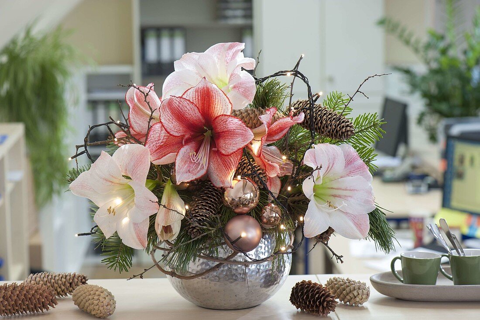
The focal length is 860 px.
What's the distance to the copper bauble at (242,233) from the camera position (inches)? 58.2 in, roughly.
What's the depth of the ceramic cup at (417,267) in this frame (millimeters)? It's about 1683 mm away.
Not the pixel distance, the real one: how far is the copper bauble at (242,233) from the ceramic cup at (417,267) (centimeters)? Straight line: 40.8 cm.
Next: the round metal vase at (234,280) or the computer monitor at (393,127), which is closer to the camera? The round metal vase is nearer.
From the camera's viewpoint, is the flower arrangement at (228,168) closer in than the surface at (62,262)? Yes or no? yes
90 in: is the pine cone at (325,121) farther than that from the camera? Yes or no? no
